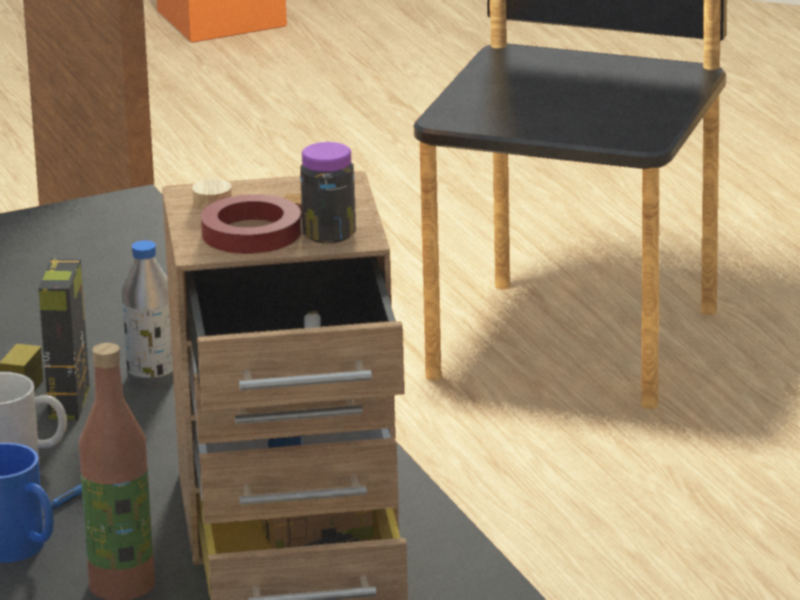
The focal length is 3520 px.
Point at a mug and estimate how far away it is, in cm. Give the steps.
Pixel: (22, 504)
Edge pixels: (26, 557), (27, 447)
Apparent span = √((27 - 26)² + (557 - 447)²) = 110 px
Real span ≈ 12.9 cm
Distance from the camera = focal length · real span / apparent span = 3520 · 12.9 / 110 = 412.8 cm
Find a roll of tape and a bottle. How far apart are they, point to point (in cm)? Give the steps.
Roll of tape: at (253, 236), depth ≈ 395.1 cm
Bottle: at (115, 488), depth ≈ 396.5 cm
Offset in the image plane ≈ 32.4 cm
Depth offset = 396.5 - 395.1 = 1.4 cm
Distance = √(offset in the image plane² + depth offset²) = √(32.4² + 1.4²) = 32.4 cm
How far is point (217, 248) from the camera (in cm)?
397.2
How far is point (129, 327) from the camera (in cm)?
449.3
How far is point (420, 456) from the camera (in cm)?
570.5
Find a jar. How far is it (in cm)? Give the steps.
Pixel: (327, 192)
Edge pixels: (326, 142), (329, 243)
Apparent span = √((329 - 326)² + (243 - 142)²) = 101 px
Real span ≈ 11.4 cm
Distance from the camera = focal length · real span / apparent span = 3520 · 11.4 / 101 = 397.3 cm
